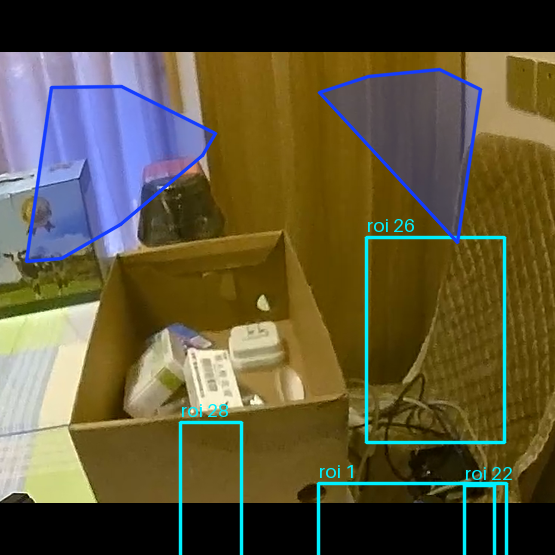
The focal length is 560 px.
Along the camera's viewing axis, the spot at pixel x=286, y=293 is 74.7 cm out.
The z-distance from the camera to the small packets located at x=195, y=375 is 50.6 cm.
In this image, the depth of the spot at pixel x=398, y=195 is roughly 110.8 cm.
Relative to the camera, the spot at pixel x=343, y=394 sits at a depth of 41.5 cm.
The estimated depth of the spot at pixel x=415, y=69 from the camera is 100.5 cm.
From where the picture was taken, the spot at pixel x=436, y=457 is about 93.2 cm away.
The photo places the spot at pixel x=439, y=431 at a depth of 99.3 cm.
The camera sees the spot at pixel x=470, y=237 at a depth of 100.0 cm.
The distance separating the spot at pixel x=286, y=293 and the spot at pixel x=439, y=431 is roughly 45.9 cm.
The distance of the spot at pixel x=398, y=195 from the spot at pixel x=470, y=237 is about 17.7 cm.
